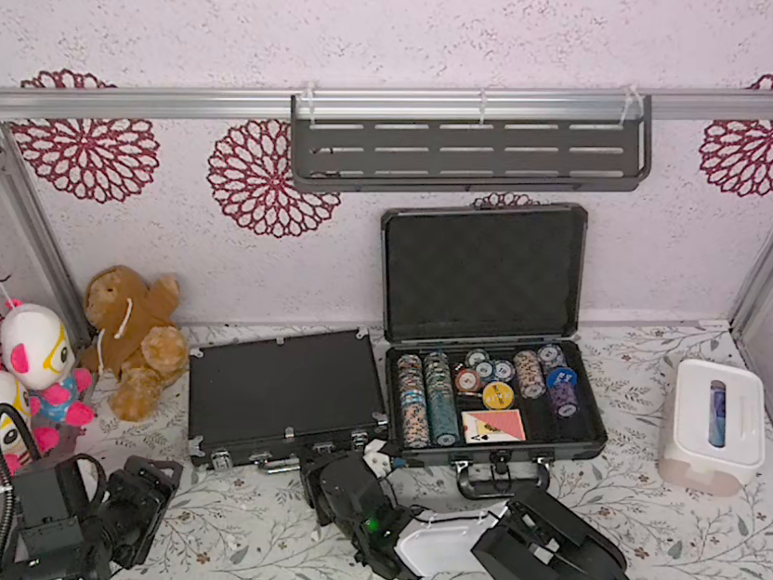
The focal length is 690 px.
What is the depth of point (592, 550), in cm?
64.0
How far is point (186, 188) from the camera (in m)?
1.070
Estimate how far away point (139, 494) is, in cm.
75.6
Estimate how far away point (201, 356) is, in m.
1.112
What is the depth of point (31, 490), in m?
0.640
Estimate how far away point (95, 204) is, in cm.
108.2
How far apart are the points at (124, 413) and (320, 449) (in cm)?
29.6
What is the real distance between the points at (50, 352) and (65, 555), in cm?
43.6
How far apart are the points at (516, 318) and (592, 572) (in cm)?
59.1
